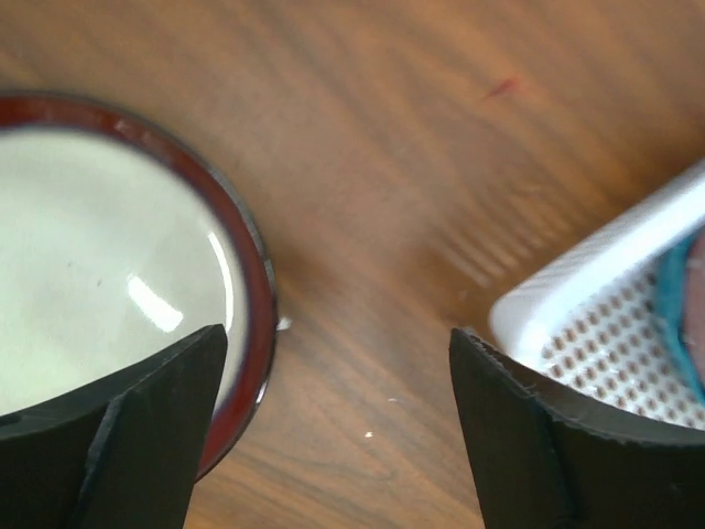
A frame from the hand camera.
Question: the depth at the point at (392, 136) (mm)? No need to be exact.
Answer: It's about 244 mm away.

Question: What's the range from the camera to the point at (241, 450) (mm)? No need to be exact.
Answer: Close to 252 mm.

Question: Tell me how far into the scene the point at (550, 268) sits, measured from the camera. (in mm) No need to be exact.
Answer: Its depth is about 254 mm.

